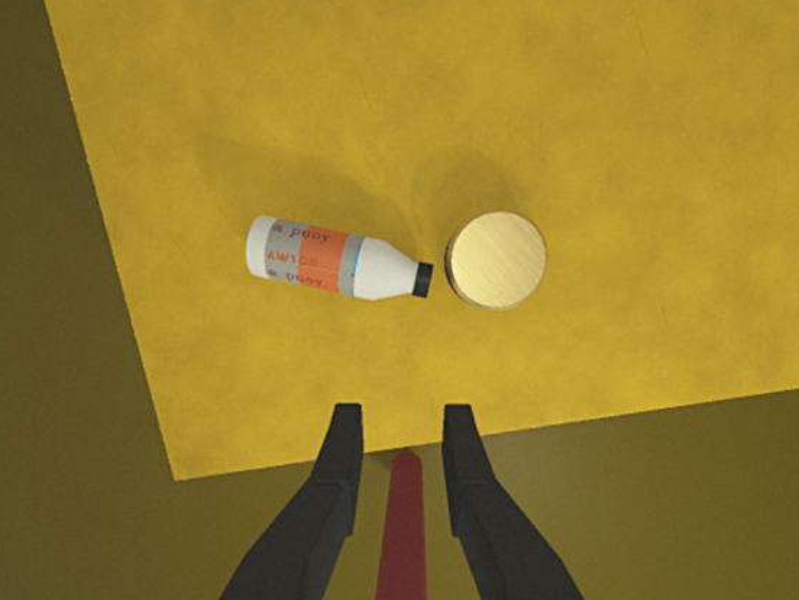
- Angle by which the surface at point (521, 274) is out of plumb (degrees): 90
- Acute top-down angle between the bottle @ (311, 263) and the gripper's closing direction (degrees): 11
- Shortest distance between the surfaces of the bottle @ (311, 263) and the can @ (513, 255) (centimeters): 1.0
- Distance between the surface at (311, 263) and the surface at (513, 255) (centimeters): 16.5
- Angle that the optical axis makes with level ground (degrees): 86
